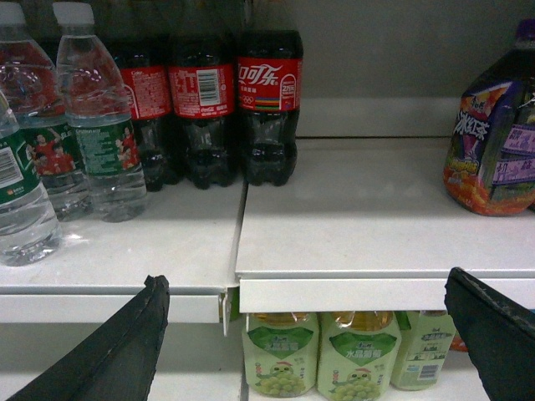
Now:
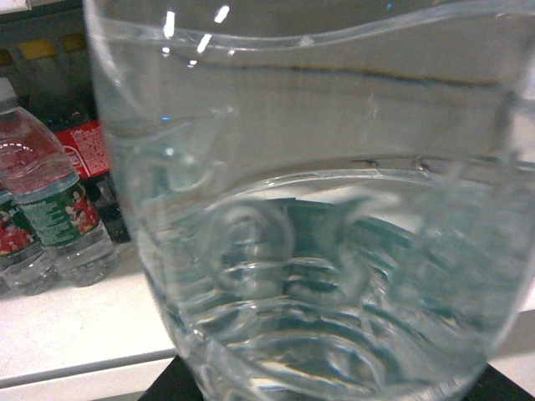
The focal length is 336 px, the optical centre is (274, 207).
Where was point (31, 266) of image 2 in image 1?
[68, 192]
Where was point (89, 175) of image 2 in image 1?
[138, 117]
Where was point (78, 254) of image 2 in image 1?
[113, 189]
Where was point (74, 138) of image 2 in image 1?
[134, 78]
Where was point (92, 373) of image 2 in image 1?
[119, 296]
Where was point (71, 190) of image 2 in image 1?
[123, 126]
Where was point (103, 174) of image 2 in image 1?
[150, 119]
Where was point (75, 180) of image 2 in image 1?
[128, 117]
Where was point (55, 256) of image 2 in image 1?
[93, 187]
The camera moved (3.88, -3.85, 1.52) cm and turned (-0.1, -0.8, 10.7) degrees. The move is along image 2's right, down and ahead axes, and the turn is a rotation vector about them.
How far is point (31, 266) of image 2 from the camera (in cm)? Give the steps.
In image 1: (68, 192)
Lens distortion: small
With the camera's turn undone = (68, 192) rotated by (0.1, 0.8, -10.7) degrees = (75, 229)
Disparity in x = 75 - 31 = 44 px
Pixels from centre = 75 - 274 = -199 px
Depth = (focal length × move right - pixels from centre × move ahead) / disparity = (336 × 3.88 - (-199) × 1.52) / 44 = (1303.68 - (-302.48)) / 44 = 1606.16 / 44 = 36.5 cm
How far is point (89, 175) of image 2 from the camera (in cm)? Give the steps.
In image 1: (138, 117)
Lens distortion: small
With the camera's turn undone = (138, 117) rotated by (0.1, 0.8, -10.7) degrees = (129, 143)
Disparity in x = 129 - 89 = 40 px
Pixels from centre = 129 - 274 = -145 px
Depth = (focal length × move right - pixels from centre × move ahead) / disparity = (336 × 3.88 - (-145) × 1.52) / 40 = (1303.68 - (-220.4)) / 40 = 1524.08 / 40 = 38.1 cm
